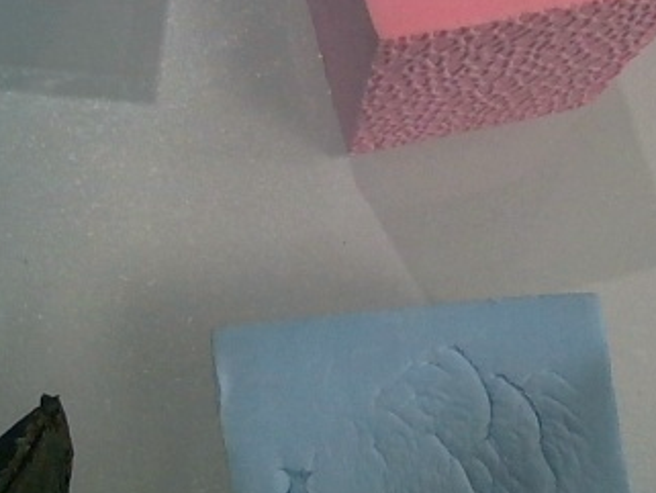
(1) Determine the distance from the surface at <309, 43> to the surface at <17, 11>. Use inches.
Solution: around 2.8 inches
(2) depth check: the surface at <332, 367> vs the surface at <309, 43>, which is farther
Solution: the surface at <309, 43>
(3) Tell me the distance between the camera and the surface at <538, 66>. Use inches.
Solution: around 6.2 inches
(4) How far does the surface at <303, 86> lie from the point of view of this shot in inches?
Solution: around 7.7 inches
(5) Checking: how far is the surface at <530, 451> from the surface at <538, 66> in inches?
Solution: around 3.0 inches
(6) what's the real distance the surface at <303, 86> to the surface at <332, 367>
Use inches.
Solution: around 3.7 inches
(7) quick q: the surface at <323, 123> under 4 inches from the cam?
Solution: no
